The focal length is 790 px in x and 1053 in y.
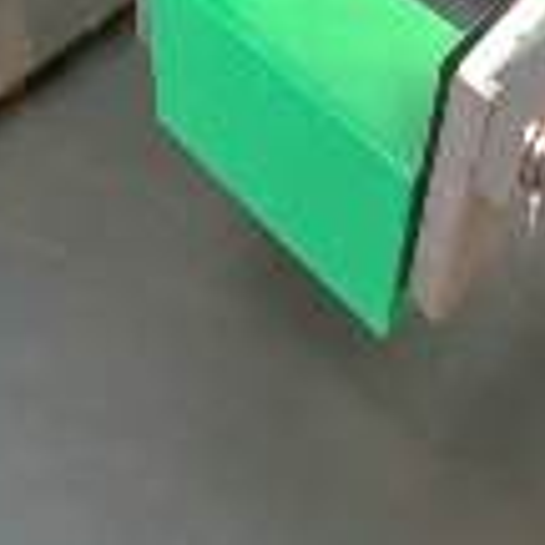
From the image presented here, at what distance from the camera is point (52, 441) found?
188 mm

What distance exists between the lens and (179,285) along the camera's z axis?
213mm

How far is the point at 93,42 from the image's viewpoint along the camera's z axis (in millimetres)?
271

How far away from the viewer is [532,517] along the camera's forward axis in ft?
0.573

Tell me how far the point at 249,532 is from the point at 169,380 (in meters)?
0.038

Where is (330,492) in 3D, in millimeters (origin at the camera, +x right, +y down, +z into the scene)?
(13, 37, 180)

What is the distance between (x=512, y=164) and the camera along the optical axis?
11.2cm

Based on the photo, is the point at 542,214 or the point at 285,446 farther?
the point at 542,214

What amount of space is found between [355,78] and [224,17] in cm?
2.6

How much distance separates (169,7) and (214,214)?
0.252ft

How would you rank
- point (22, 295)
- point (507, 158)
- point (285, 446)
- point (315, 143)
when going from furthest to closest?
point (22, 295), point (285, 446), point (315, 143), point (507, 158)

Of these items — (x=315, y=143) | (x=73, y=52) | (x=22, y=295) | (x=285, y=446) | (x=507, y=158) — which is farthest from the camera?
(x=73, y=52)

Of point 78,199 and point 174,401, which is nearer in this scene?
point 174,401

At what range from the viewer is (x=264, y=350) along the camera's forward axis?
0.201 meters

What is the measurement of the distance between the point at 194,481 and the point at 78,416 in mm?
33

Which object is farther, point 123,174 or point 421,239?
point 123,174

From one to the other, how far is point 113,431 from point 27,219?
0.065 meters

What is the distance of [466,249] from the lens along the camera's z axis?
0.131 m

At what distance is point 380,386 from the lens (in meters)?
0.194

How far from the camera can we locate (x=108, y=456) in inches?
7.31

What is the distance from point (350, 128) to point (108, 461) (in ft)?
0.296

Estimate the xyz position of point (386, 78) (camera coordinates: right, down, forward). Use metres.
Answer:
(0.020, -0.025, 0.137)

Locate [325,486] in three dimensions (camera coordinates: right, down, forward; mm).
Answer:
(12, 37, 180)
